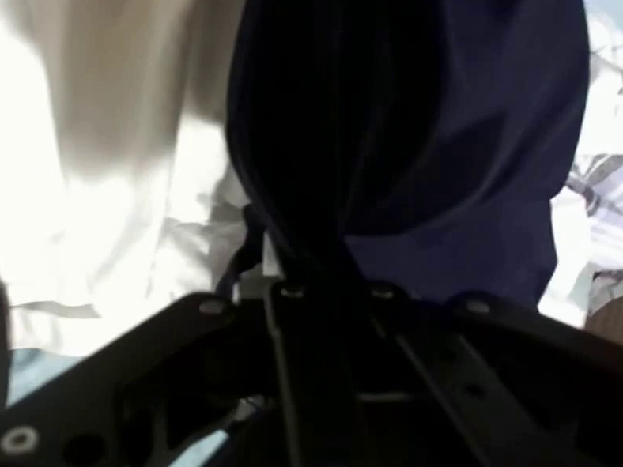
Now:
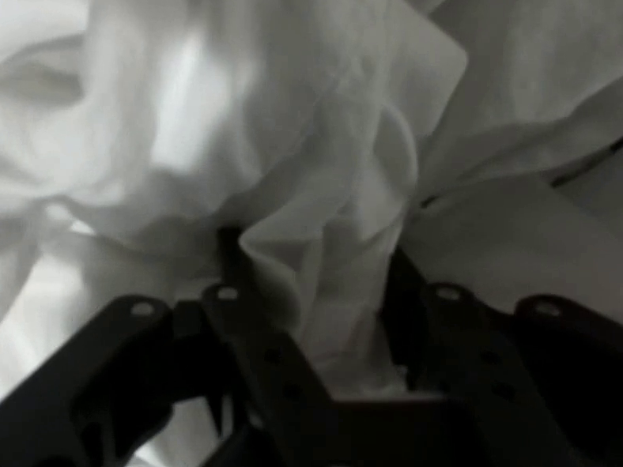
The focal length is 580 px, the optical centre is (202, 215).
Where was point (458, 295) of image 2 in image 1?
on the gripper
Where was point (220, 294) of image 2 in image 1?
on the gripper
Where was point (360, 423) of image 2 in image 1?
on the gripper
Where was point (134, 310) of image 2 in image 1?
on the gripper
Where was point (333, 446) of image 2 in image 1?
on the gripper
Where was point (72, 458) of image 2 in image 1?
on the gripper
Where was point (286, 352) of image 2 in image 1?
on the gripper
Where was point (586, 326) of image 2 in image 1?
on the gripper
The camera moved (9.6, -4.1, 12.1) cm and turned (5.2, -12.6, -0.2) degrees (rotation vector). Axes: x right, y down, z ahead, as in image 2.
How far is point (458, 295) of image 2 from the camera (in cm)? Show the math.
Match in image 1: it moves with the camera, so can't triangulate
Estimated depth ≈ 12.5 cm
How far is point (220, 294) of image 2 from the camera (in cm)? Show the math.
Match in image 1: it moves with the camera, so can't triangulate
Estimated depth ≈ 12.7 cm
